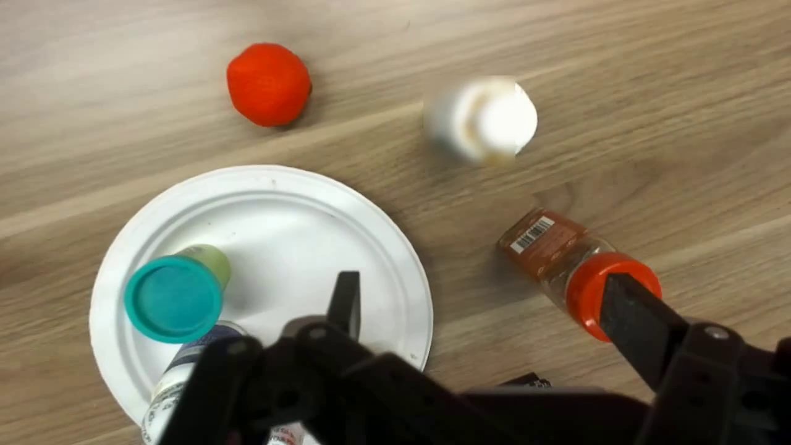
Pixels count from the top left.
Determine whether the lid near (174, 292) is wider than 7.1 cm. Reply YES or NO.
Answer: NO.
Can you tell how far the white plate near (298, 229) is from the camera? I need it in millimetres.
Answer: About 306 mm.
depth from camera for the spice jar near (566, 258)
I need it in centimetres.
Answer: About 24.8 cm.
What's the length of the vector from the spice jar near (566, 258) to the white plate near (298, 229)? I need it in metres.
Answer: About 0.171 m.
